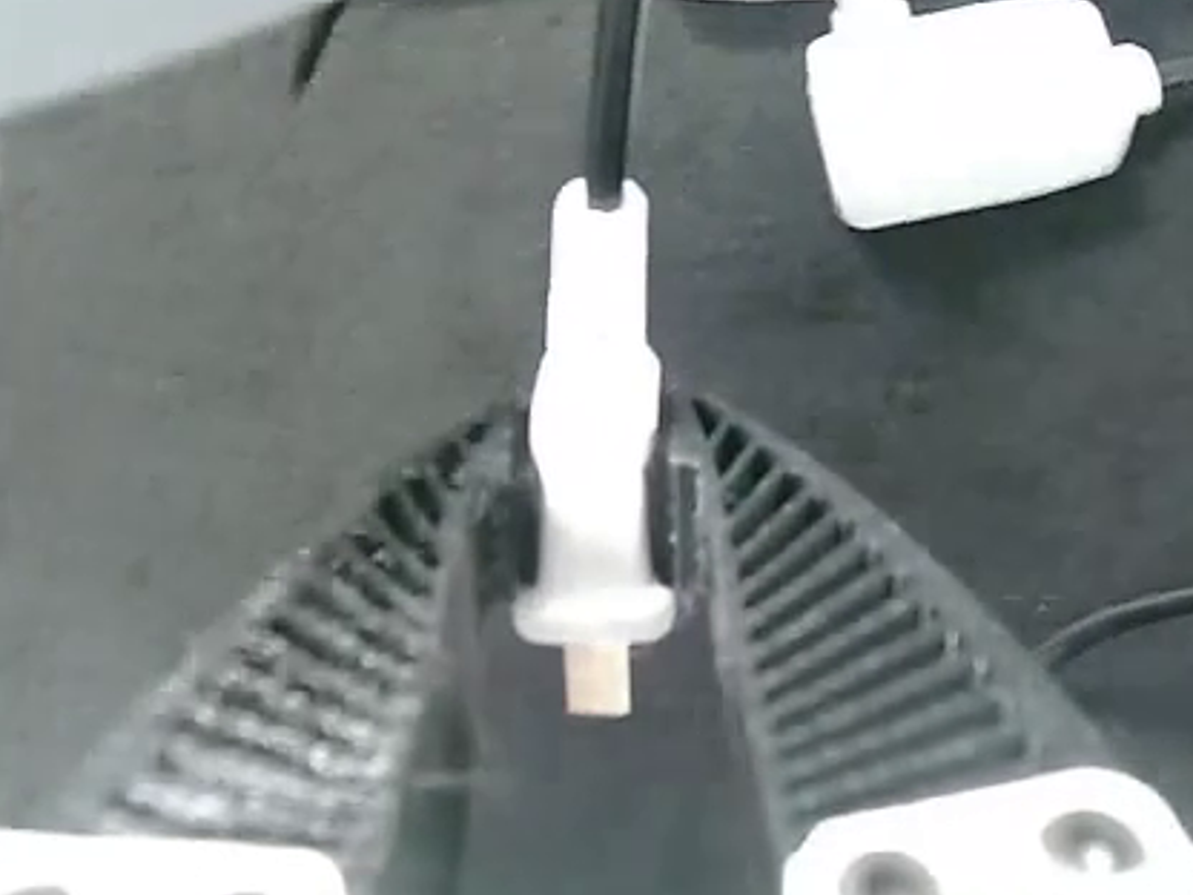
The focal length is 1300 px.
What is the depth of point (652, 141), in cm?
24.1
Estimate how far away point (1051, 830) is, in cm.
7.7
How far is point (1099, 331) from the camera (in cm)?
21.4
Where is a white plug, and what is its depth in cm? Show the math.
Location: (990, 104)
Edges: (816, 123), (1148, 56)
Size in pixels = √((1148 - 816)² + (123 - 56)²) = 339 px
Actual size ≈ 5.6 cm
Distance = focal length · actual size / size in pixels = 1300 · 5.6 / 339 = 21.5 cm
